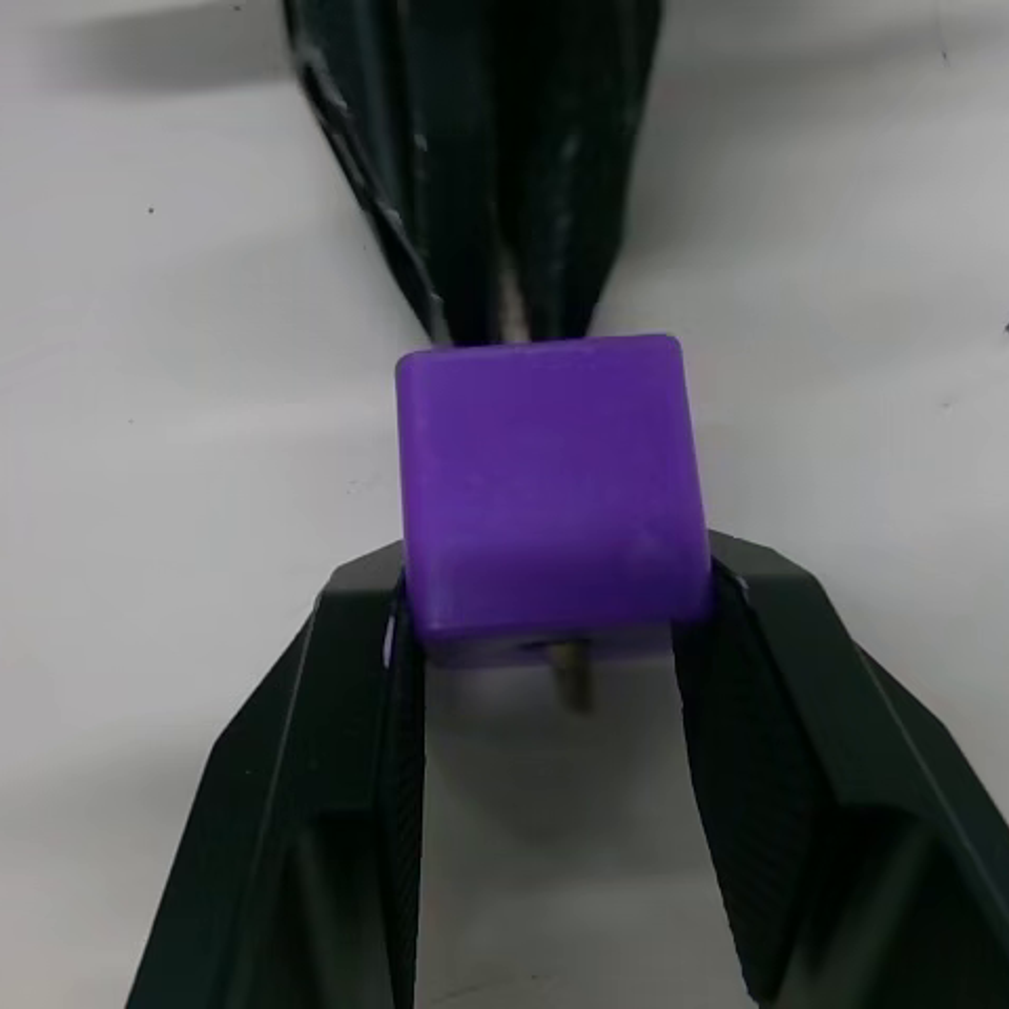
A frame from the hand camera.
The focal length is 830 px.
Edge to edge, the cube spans 3 cm.
